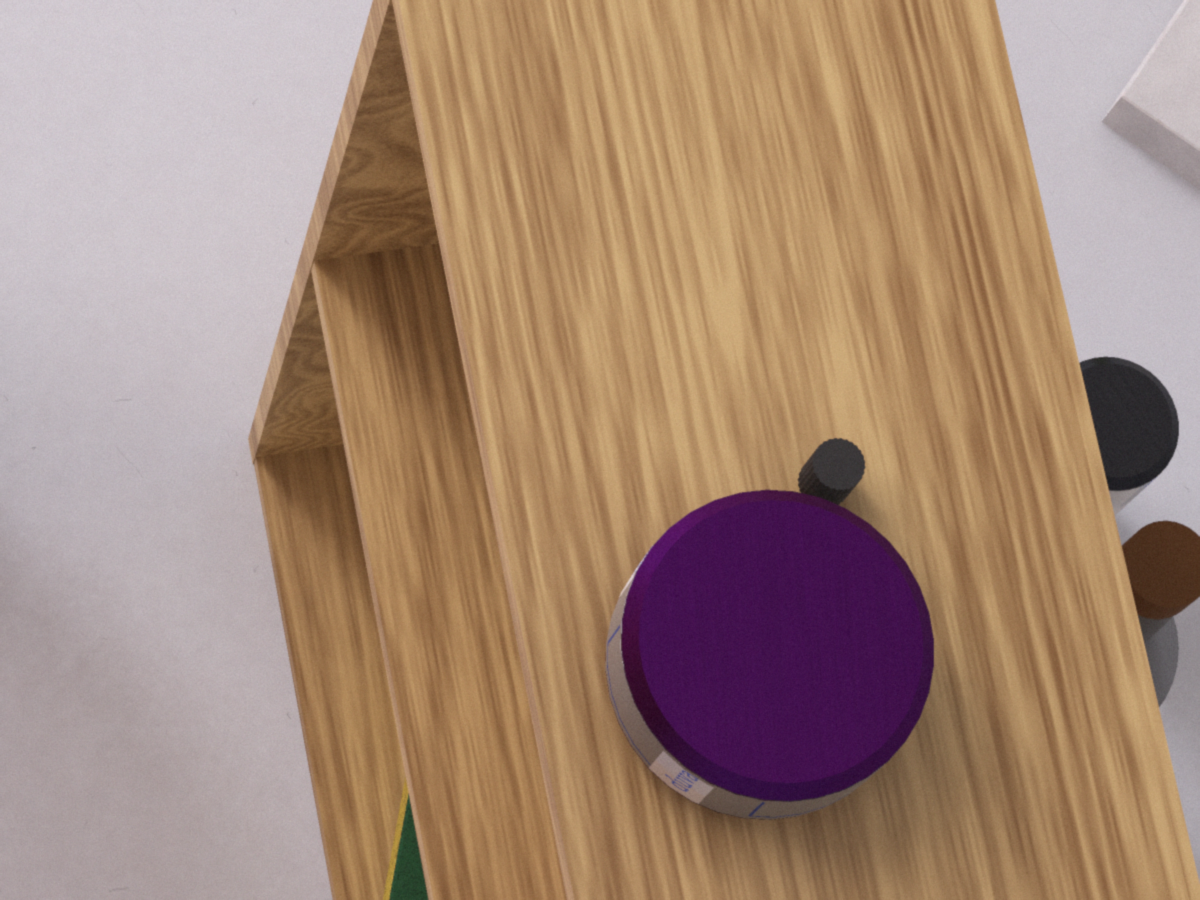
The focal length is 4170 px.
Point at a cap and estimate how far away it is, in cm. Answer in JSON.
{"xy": [832, 470], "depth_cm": 113.6}
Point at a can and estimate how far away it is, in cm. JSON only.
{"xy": [769, 654], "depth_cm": 110.4}
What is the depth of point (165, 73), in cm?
170.1
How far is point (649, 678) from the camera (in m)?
1.097
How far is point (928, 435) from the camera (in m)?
1.165
